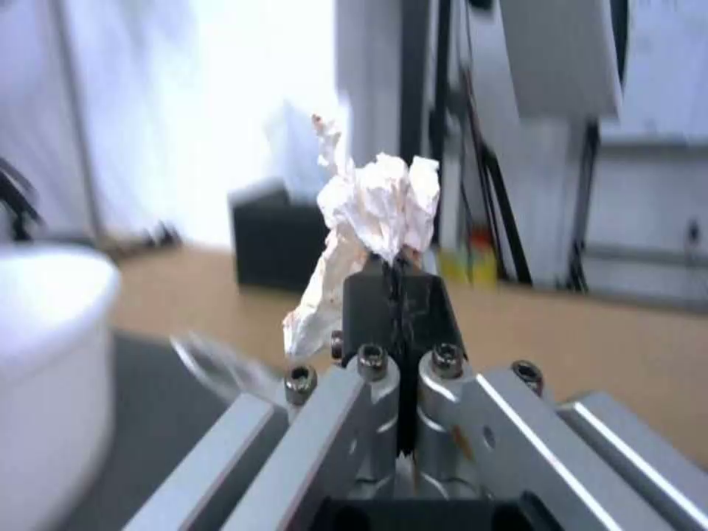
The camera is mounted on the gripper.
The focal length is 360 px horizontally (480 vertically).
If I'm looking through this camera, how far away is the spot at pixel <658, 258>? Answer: 2.395 metres.
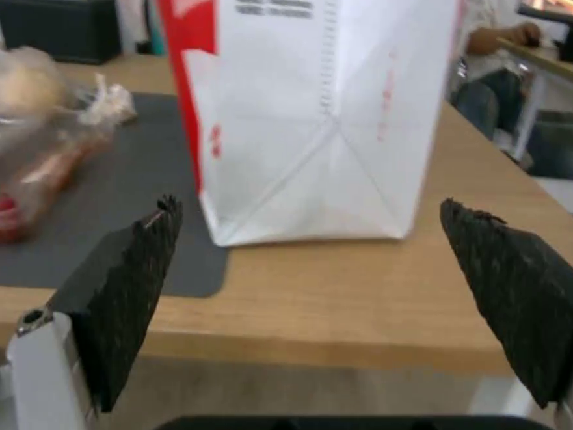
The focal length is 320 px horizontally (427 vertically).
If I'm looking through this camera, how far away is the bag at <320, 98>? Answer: 0.260 metres.
